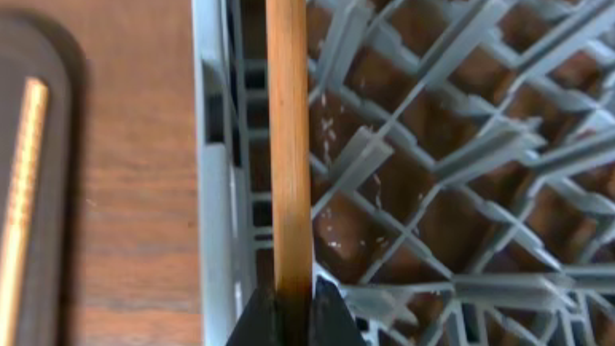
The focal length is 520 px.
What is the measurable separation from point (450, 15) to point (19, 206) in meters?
0.24

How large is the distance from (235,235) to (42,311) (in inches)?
5.28

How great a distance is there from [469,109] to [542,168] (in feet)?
0.15

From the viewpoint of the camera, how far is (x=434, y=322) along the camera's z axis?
0.809 feet

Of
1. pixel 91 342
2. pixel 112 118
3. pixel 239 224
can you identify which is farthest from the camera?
pixel 112 118

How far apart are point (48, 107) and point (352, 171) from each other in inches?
6.14

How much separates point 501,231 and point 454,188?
0.03 metres

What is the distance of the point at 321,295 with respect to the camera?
92 mm

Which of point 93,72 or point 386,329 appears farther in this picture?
point 93,72

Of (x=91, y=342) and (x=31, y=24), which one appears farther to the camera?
(x=31, y=24)

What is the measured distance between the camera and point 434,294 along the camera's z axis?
250 mm

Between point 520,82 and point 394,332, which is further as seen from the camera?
point 520,82

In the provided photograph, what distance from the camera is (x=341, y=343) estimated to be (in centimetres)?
7.4

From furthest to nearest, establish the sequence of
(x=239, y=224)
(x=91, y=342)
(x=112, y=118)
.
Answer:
1. (x=112, y=118)
2. (x=91, y=342)
3. (x=239, y=224)

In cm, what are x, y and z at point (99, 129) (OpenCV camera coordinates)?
(-10.6, -2.2, 25.9)

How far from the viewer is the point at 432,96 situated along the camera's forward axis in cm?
27.6

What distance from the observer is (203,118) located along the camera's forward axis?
0.16 meters

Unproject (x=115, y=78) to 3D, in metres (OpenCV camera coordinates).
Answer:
(-0.101, -0.049, 0.265)

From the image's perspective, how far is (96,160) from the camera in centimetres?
25.5

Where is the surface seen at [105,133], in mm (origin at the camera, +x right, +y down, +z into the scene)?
(-103, -20, 259)

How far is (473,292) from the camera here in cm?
25.1

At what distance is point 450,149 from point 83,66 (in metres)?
0.20

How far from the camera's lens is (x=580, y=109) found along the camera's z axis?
272mm
